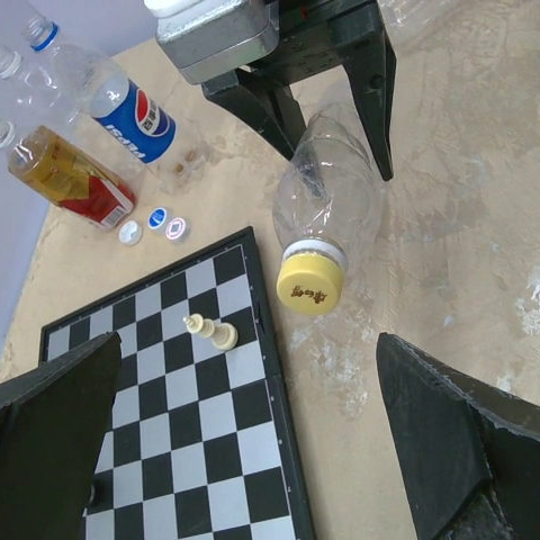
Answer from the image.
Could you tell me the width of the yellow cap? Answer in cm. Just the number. 2.8
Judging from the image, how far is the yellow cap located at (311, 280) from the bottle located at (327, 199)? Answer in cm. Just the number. 4.4
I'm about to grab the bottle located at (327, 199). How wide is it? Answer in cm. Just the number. 5.7
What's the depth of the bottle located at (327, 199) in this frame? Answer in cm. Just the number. 21.3
